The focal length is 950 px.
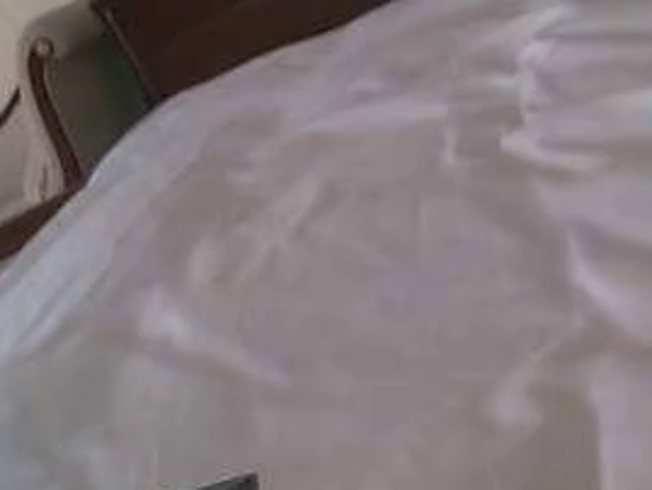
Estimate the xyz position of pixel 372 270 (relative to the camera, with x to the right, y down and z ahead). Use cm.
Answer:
(2.7, 1.5, 54.2)

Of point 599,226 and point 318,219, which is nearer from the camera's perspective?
point 599,226

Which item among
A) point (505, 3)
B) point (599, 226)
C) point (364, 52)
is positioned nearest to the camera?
point (599, 226)

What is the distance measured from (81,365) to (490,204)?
0.287 metres

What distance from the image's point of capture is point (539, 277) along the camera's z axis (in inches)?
17.86

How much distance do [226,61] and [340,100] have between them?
2.228 m

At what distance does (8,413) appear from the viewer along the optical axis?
606 mm

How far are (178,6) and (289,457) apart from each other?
283.6 centimetres

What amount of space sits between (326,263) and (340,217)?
0.217 ft

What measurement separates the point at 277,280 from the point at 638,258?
244 millimetres

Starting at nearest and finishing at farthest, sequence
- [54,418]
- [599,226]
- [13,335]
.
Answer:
1. [599,226]
2. [54,418]
3. [13,335]

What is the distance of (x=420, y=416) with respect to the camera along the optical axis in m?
0.404

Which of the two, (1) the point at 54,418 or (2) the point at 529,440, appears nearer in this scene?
(2) the point at 529,440

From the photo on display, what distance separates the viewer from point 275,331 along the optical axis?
0.539 meters

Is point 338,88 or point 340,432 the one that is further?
point 338,88

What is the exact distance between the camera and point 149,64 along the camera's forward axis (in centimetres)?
319.6

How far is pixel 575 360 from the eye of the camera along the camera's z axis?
1.249 ft

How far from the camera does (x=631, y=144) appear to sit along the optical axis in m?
0.508

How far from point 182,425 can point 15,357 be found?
253 millimetres

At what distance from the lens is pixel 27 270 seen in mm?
1066

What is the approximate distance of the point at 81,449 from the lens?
534 millimetres

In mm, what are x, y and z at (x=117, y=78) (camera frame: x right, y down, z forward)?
(-690, -556, 3321)

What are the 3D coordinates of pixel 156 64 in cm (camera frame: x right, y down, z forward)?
(-54.0, -58.4, 319.1)
